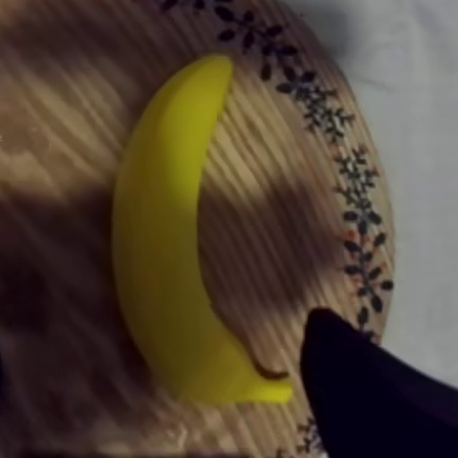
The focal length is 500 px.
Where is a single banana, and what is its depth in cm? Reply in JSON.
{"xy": [168, 258], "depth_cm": 17.3}
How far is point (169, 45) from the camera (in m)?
0.19
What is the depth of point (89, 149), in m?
0.20
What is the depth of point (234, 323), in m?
0.21
